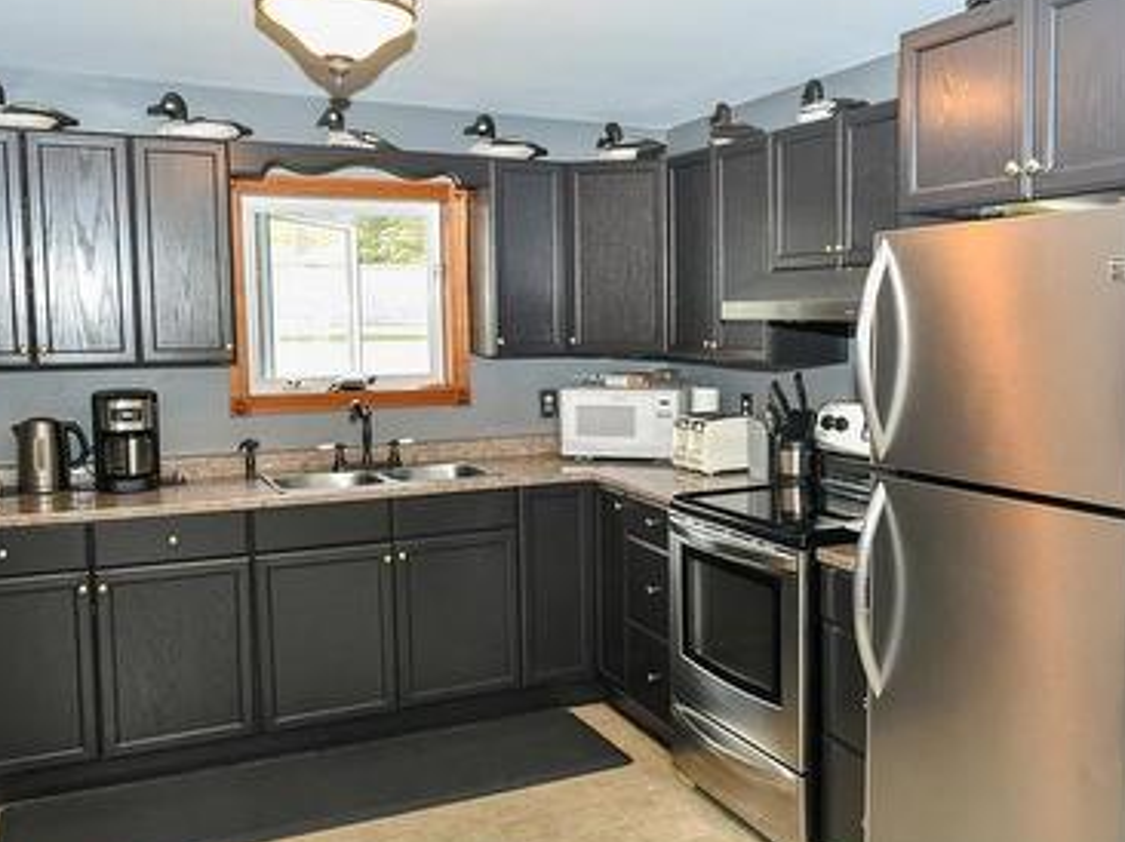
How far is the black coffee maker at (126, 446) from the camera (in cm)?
369.9
